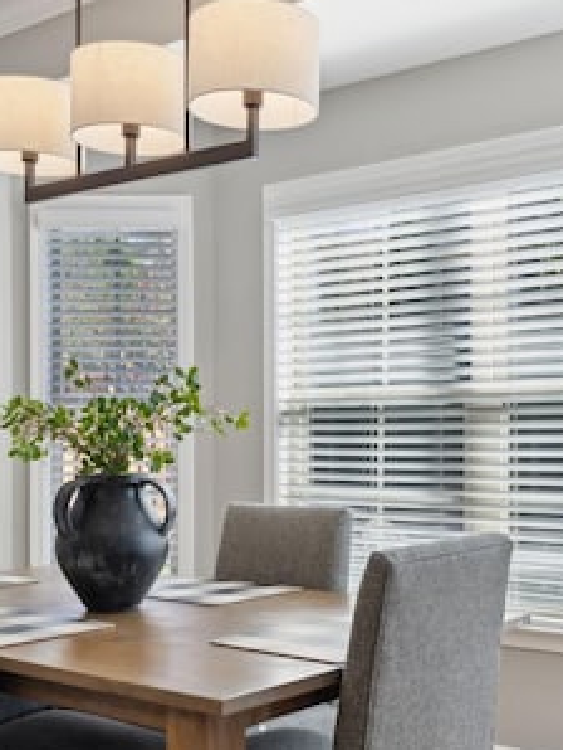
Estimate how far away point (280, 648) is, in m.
2.074
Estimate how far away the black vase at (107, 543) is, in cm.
242.8
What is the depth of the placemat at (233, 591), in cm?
275.2
